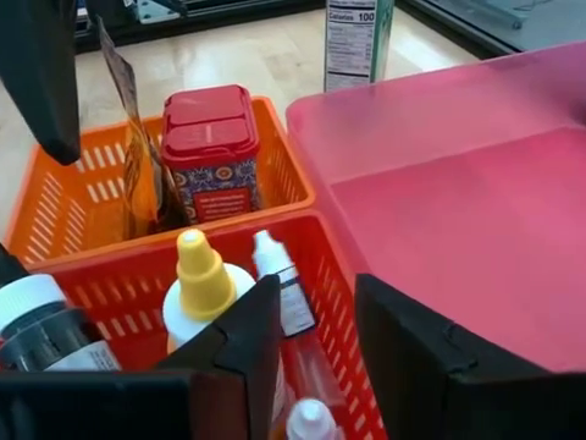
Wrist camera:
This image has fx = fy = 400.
which direction in depth does the white bottle cap @ 309,421 travel to get to the red basket @ 131,307: farther from the camera or closer to it? Format: JSON

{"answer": "farther"}

For the red-lidded jar to end up at the white bottle cap @ 309,421, does it shift right or left? Format: JSON

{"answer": "right"}

So in this shot, is the red-lidded jar right or left of the orange basket @ 82,202? Format: JSON

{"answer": "right"}

For the black-capped bottle @ 29,320 and the brown packet, which is closer to the gripper's fingertips? Format: JSON

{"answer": "black-capped bottle"}

Using the red-lidded jar as the anchor, which vertical direction in the image is the yellow-capped bottle @ 199,287? Answer up or down. Format: JSON

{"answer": "down"}

is the black-capped bottle @ 29,320 farther from the camera than the yellow-capped bottle @ 199,287 or closer? one word please
Format: JSON

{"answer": "farther"}

